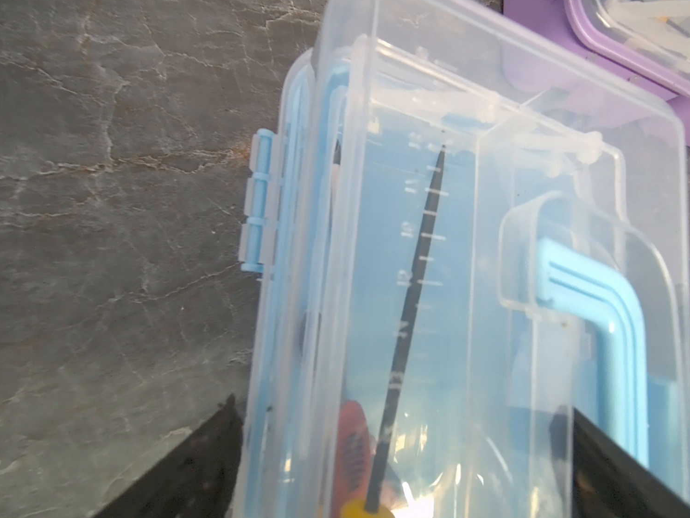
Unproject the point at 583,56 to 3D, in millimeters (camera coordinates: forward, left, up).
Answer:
(191, -165, 131)

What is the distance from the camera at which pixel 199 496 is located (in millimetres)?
85

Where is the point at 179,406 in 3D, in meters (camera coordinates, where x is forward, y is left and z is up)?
(0.169, 0.080, -0.068)

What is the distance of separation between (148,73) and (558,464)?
23.6cm

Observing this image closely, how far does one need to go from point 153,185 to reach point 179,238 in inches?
1.10

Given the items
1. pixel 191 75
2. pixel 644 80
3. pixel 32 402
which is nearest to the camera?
pixel 32 402

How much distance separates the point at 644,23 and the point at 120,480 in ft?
1.220

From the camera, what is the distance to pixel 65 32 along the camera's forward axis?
16.6 centimetres

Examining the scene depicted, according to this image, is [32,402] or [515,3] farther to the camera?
[515,3]

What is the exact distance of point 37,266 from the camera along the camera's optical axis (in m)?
0.160

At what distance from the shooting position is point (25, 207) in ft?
0.524

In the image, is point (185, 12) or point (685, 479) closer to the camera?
point (685, 479)

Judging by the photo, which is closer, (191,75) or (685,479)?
(685,479)

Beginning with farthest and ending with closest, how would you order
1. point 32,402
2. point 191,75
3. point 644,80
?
point 644,80, point 191,75, point 32,402

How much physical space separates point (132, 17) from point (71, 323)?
14.6 centimetres

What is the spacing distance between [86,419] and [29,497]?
0.105ft

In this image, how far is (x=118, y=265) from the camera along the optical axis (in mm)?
167

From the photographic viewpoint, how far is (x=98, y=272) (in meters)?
0.165

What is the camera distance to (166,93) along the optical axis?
175mm

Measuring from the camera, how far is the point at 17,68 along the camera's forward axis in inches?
6.36

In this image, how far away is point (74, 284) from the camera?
0.533 feet

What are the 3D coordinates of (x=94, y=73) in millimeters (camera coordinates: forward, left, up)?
(168, 121, 86)
